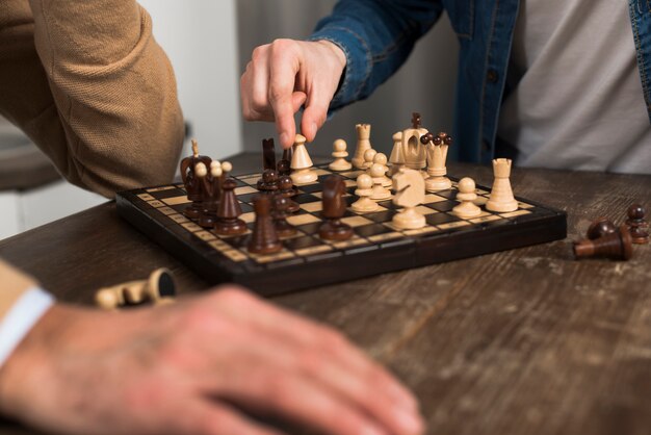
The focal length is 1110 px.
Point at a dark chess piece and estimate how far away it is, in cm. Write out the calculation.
Location: (193, 181)
Opposite edges: (192, 219), (194, 139)
Span in pixels = √((194 − 192)² + (219 − 139)²) = 80 px
Physical span ≈ 7.3 cm
Depth = focal length × physical span ÷ span in pixels = 1110 × 7.3 ÷ 80 = 101.3 cm
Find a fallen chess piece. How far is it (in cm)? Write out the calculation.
Location: (138, 291)
Opposite edges: (95, 302), (175, 284)
Span in pixels = √((175 − 95)² + (302 − 284)²) = 82 px
Physical span ≈ 6.2 cm
Depth = focal length × physical span ÷ span in pixels = 1110 × 6.2 ÷ 82 = 83.9 cm
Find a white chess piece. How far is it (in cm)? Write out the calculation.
Location: (409, 199)
Opposite edges: (409, 169), (409, 229)
Span in pixels = 229 − 169 = 60 px
Physical span ≈ 5.2 cm
Depth = focal length × physical span ÷ span in pixels = 1110 × 5.2 ÷ 60 = 96.2 cm
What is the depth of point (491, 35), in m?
1.42
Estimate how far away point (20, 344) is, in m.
0.73
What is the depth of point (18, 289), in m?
0.75
